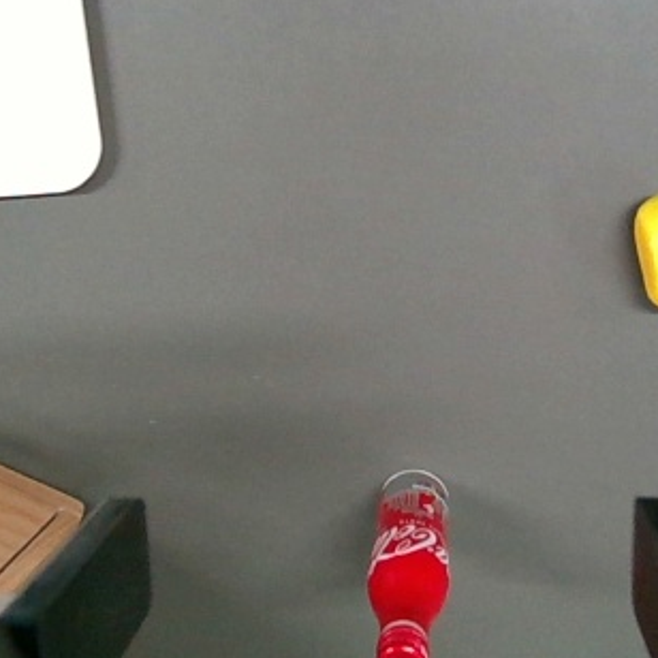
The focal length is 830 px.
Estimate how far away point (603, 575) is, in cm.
63.5
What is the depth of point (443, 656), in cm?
64.5
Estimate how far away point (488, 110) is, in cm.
57.8
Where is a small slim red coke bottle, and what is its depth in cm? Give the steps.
Location: (411, 567)
Edges: (368, 578), (447, 578)
Apparent size = 447 - 368 = 79 px
True size ≈ 4.9 cm
Distance = focal length · true size / apparent size = 830 · 4.9 / 79 = 51.5 cm
